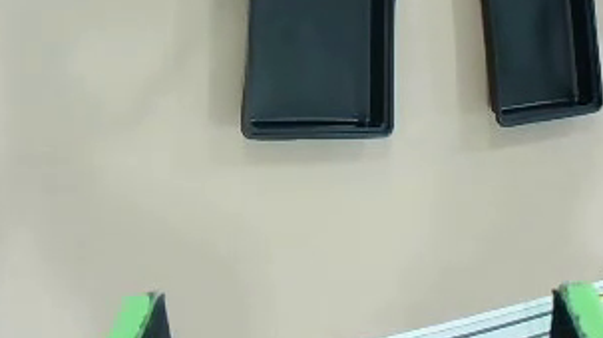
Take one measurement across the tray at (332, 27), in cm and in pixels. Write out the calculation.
Actual span ≈ 13.0 cm
Edges: (249, 26), (392, 28)
Span in the image = √((392 − 249)² + (28 − 26)²) = 143 px
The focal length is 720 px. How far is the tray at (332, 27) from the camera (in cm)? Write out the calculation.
Depth = focal length × actual span ÷ span in the image = 720 × 13.0 ÷ 143 = 65.5 cm
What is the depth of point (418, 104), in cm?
68.5
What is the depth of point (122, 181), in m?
0.579
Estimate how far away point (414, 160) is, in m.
0.685
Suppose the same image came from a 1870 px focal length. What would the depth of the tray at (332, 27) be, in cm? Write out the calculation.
Depth = focal length × actual span ÷ span in the image = 1870 × 13.0 ÷ 143 = 170.0 cm
